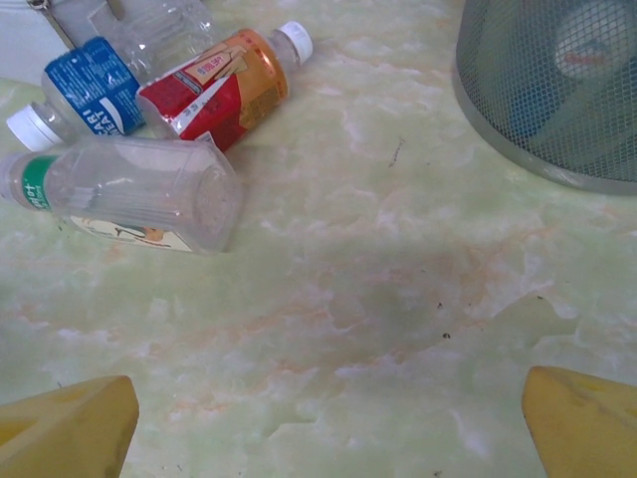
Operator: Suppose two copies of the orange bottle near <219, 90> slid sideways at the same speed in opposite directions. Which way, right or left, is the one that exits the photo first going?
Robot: Left.
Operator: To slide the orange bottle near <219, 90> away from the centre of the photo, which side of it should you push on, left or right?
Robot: Right.
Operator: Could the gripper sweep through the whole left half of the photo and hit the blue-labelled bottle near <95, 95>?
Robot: Yes.
